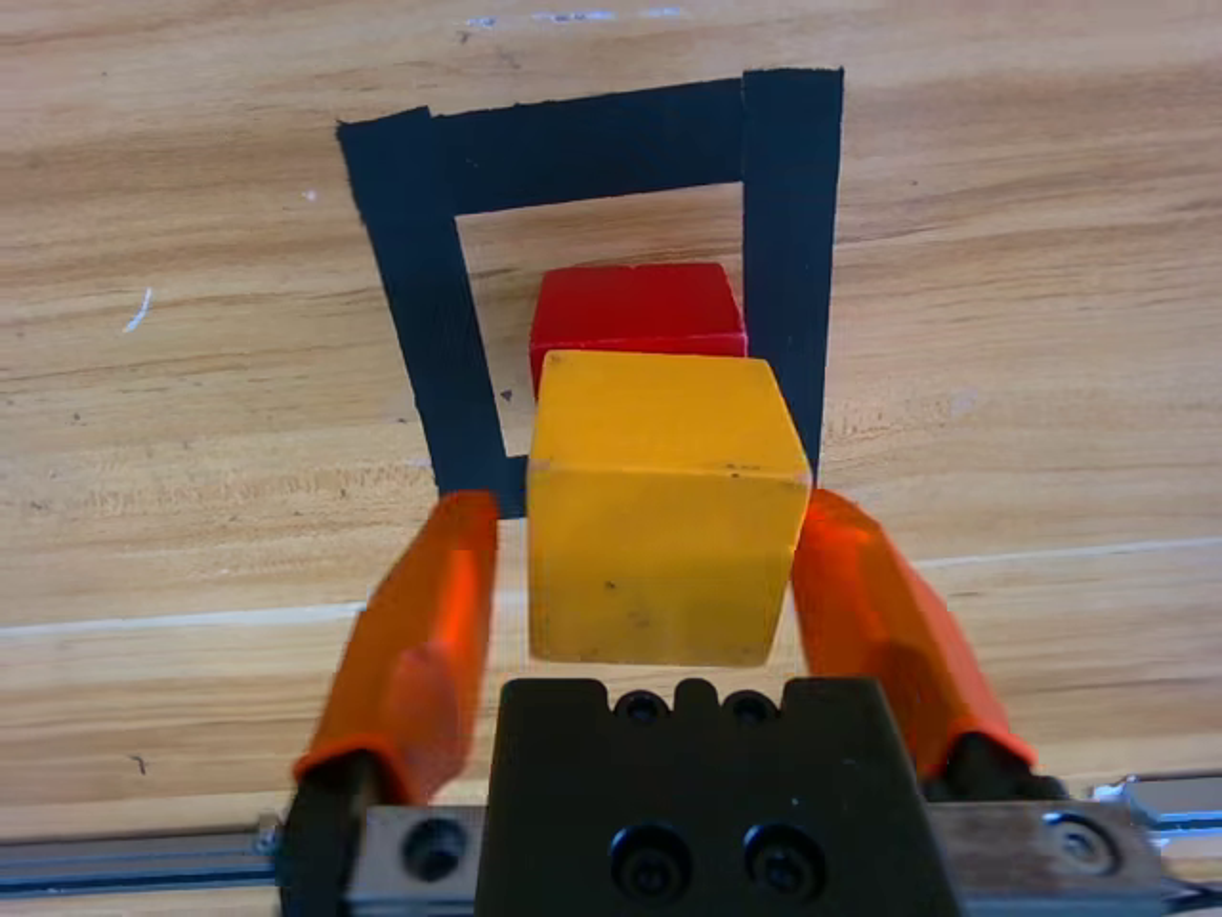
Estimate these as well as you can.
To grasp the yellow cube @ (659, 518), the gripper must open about 4.0 cm.
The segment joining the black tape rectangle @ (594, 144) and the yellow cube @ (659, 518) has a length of 8.8 cm.
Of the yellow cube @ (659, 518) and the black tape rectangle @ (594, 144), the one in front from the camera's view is the yellow cube.
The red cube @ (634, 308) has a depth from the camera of 14.8 cm.
